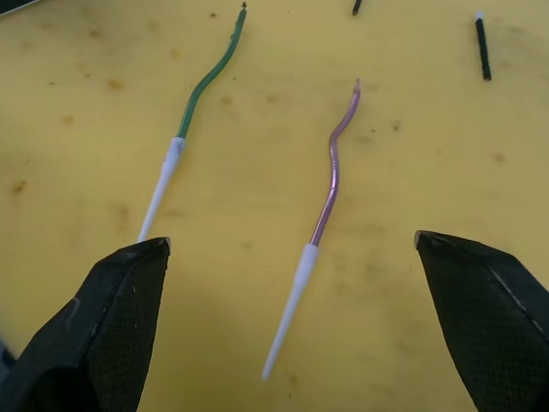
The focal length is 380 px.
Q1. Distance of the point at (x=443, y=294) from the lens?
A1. 9.3 centimetres

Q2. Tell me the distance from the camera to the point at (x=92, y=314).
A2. 6.4 centimetres

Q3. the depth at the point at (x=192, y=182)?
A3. 13.7 centimetres

